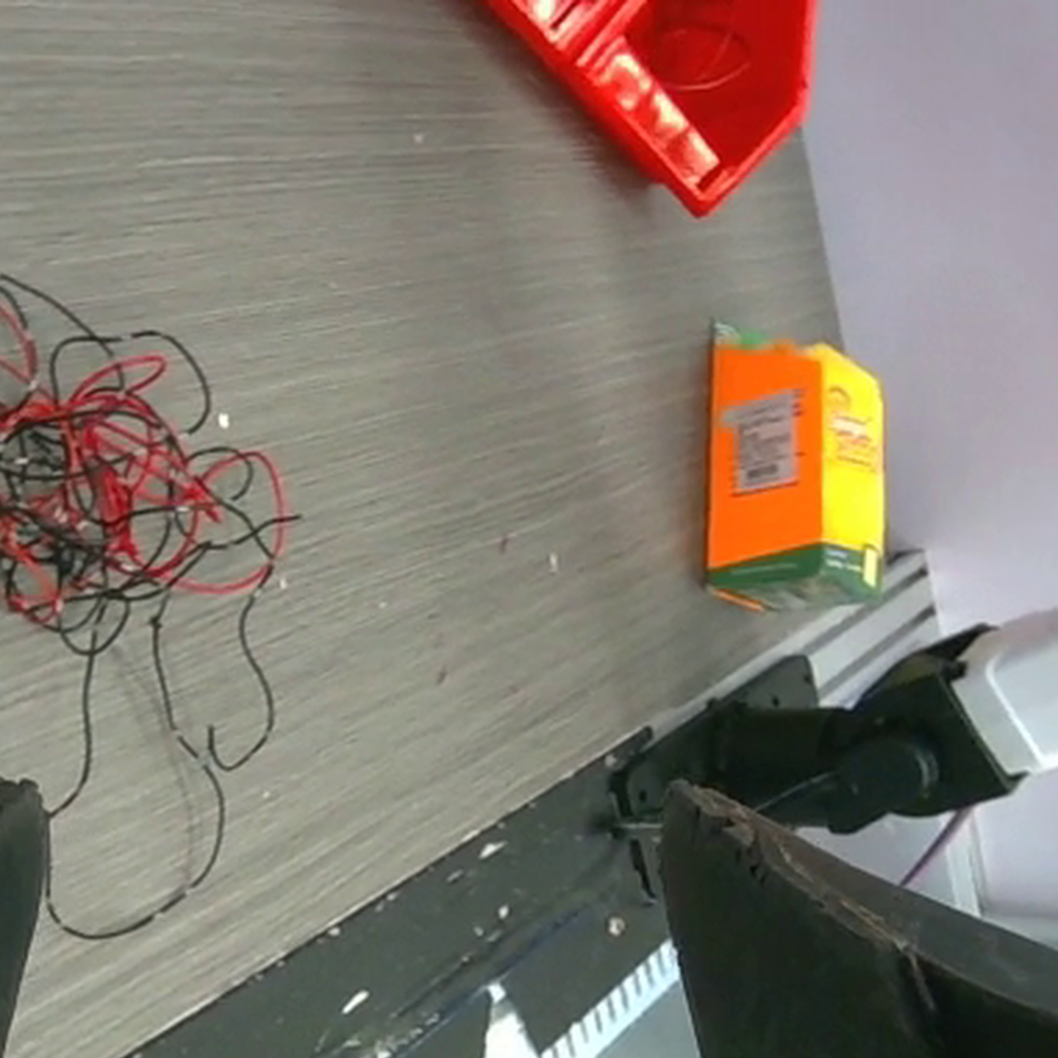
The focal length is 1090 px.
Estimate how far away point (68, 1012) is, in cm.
34.0
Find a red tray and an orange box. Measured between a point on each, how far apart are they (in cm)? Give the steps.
Red tray: at (695, 84), depth ≈ 57.4 cm
Orange box: at (795, 540), depth ≈ 55.5 cm
Gap in the image plane ≈ 24.9 cm
Depth gap = 57.4 - 55.5 = 1.9 cm
Straight-line distance = sqrt(gap in the image plane^2 + depth gap^2) = sqrt(24.9^2 + 1.9^2) = 25.0 cm
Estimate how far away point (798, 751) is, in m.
0.536
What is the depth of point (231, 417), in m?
0.392
